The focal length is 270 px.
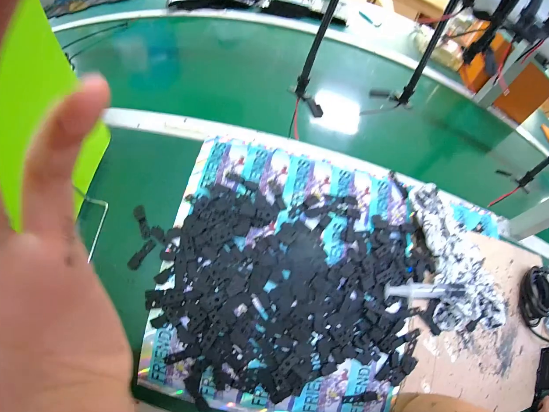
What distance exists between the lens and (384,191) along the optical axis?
0.413 m

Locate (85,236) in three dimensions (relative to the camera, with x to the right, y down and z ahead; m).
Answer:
(-0.295, 0.040, 0.342)

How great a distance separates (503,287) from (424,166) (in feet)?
2.182

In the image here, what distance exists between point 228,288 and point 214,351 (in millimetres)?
84

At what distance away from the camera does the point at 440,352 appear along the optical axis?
30.7 cm

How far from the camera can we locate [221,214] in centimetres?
36.4

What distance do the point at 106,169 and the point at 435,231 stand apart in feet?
1.780

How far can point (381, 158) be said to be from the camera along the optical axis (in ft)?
3.253

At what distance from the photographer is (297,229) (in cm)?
37.3

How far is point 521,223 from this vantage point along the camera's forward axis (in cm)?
39.9

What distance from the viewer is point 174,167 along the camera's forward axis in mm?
396

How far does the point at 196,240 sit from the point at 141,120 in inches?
10.33

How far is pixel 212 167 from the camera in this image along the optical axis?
1.321ft

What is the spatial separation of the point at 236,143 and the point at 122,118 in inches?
9.29

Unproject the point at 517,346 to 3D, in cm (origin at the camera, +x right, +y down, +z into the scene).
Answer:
(47.1, 25.7, 30.2)

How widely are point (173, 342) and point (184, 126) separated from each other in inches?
13.32

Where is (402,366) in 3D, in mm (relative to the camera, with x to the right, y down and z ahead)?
(178, 219, 295)

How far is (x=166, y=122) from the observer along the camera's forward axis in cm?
43.2
